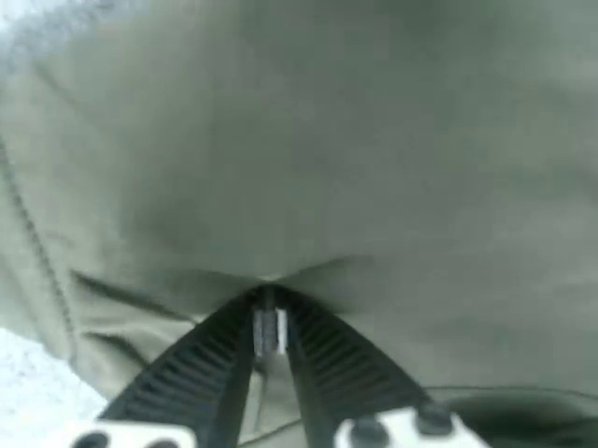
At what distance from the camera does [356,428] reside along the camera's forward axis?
2.89 inches

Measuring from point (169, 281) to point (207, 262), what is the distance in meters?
0.01

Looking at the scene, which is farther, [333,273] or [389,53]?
[333,273]

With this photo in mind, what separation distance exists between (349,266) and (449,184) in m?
0.04

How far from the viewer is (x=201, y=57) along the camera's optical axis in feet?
0.32

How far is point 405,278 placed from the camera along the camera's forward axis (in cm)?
12.1

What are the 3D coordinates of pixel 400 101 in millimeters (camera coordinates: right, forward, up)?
(25, 101, 30)

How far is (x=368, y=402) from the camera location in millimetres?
84

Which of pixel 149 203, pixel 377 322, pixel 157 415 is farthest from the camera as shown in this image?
pixel 377 322

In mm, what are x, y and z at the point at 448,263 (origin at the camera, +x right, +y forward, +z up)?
(43, 119, -11)

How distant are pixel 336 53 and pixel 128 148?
54 mm

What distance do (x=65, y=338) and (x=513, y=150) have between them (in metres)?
0.13

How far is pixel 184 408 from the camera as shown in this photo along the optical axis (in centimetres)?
8.3

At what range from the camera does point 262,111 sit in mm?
101

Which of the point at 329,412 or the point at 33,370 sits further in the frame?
the point at 33,370

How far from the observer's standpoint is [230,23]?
0.306 feet

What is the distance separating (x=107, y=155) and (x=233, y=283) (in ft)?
0.15

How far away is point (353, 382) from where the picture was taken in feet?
0.29

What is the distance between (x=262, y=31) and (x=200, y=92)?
0.78 inches

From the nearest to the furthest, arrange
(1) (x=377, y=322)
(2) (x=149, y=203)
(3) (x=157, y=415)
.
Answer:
1. (3) (x=157, y=415)
2. (2) (x=149, y=203)
3. (1) (x=377, y=322)

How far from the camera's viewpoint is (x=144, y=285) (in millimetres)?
117

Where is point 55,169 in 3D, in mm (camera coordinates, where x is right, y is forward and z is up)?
(-58, 101, 13)
